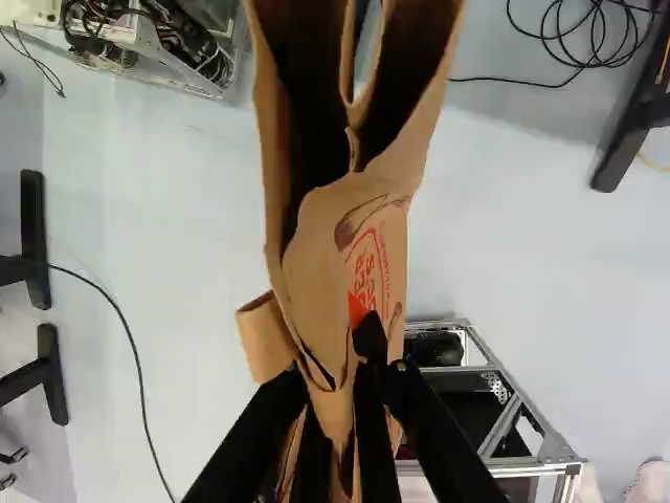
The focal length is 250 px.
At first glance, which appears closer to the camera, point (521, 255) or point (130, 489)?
point (521, 255)

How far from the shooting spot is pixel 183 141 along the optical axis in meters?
0.854

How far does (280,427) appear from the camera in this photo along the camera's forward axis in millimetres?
113

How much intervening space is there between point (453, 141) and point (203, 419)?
61.00 inches

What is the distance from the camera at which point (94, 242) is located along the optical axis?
98.5 cm

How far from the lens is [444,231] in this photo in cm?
85.3

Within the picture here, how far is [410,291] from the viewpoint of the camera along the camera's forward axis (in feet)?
3.015

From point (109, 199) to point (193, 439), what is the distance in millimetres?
1145

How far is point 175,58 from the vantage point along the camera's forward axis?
49.3 cm

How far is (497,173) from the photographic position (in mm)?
793

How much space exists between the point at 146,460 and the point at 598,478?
85.54 inches

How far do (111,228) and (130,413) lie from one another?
0.904 meters

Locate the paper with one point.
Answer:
(366,246)

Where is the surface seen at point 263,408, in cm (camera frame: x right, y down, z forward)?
(-3.4, 6.1, 10.4)

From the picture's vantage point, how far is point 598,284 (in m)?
0.851

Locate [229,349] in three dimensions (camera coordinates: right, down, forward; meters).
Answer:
(-0.485, 0.372, 1.053)

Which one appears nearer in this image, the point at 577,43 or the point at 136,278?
the point at 577,43

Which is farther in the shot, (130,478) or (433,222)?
(130,478)
